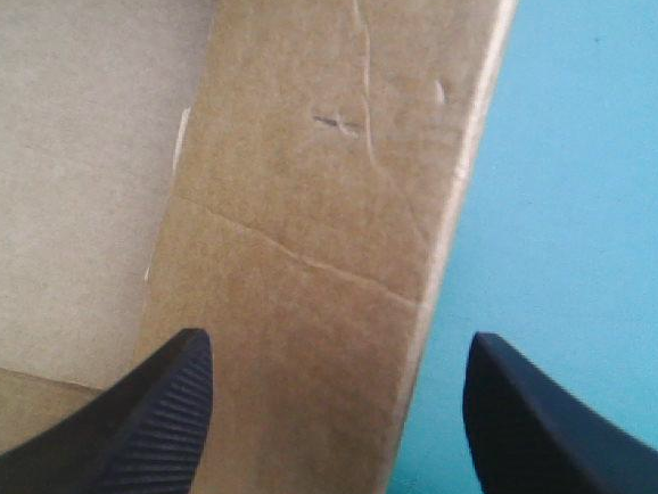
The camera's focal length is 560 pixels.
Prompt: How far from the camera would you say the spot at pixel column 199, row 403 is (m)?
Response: 0.113 meters

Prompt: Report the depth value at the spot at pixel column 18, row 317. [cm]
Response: 22.3 centimeters

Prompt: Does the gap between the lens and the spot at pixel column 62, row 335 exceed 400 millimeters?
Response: no

